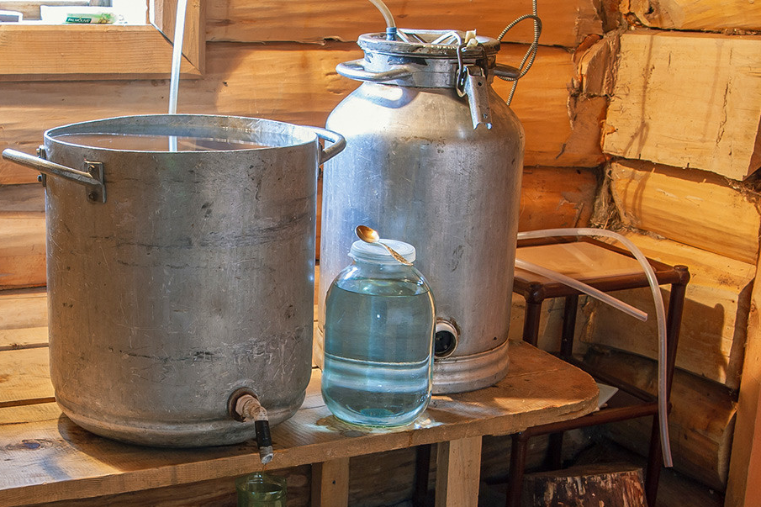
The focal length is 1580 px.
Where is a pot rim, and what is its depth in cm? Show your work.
Position in the image: (191, 129)
Edge pixels: (46, 131), (317, 134)
Size in the image = √((317 − 46)² + (134 − 131)²) = 271 px
Physical size ≈ 38.5 cm
Distance from the camera = focal length × physical size ÷ size in the image = 1580 × 38.5 ÷ 271 = 224.5 cm
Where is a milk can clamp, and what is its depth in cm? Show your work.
Position in the image: (472, 84)
Edge pixels: (462, 39), (487, 128)
Size in the image = √((487 − 462)² + (128 − 39)²) = 92 px
Physical size ≈ 13.0 cm
Distance from the camera = focal length × physical size ÷ size in the image = 1580 × 13.0 ÷ 92 = 223.3 cm
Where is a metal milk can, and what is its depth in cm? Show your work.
Position in the image: (432, 185)
Edge pixels: (406, 31), (472, 388)
Size in the image = √((472 − 406)² + (388 − 31)²) = 363 px
Physical size ≈ 52.1 cm
Distance from the camera = focal length × physical size ÷ size in the image = 1580 × 52.1 ÷ 363 = 226.8 cm
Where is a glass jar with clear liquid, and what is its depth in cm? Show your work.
Position in the image: (379, 338)
Edge pixels: (373, 425), (384, 240)
Size in the image = √((384 − 373)² + (425 − 240)²) = 185 px
Physical size ≈ 26.2 cm
Distance from the camera = focal length × physical size ÷ size in the image = 1580 × 26.2 ÷ 185 = 223.8 cm
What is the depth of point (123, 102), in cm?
268.9
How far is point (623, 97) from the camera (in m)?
3.05
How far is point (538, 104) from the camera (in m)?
3.00
